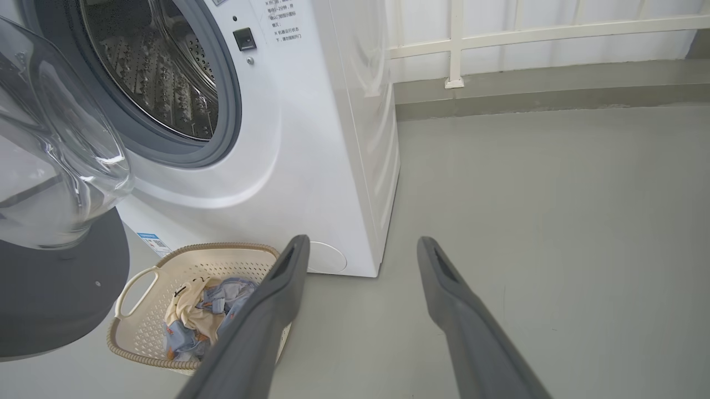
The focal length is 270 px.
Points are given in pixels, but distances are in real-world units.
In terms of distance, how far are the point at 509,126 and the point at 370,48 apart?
0.629 m

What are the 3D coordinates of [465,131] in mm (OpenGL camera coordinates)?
(358, 213, -899)

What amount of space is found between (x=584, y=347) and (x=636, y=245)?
0.789 ft

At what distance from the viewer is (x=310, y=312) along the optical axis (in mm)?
514

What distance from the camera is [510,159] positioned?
74.3cm

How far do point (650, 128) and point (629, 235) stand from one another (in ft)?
1.473

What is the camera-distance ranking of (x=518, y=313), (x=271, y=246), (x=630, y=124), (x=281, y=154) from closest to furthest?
(x=281, y=154)
(x=518, y=313)
(x=271, y=246)
(x=630, y=124)

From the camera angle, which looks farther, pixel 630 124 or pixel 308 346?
pixel 630 124

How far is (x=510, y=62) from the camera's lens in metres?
1.032

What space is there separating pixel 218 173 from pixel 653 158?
0.949m

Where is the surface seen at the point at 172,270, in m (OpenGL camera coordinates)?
(-0.347, -0.141, -0.525)

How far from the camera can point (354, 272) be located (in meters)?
0.519

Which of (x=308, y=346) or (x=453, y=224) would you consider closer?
(x=308, y=346)

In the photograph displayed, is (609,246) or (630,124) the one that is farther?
(630,124)

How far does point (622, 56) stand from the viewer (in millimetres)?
919

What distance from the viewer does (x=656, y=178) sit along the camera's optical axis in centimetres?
58.6

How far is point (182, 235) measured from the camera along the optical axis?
57.4 centimetres

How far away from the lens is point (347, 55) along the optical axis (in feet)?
1.100

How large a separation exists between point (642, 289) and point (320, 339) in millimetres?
525

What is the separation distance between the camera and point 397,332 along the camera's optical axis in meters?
0.456

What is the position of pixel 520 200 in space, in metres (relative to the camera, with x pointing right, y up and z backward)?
(0.372, -0.007, -0.625)

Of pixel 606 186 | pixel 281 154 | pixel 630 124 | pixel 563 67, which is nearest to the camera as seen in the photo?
pixel 281 154

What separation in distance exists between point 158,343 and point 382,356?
395mm
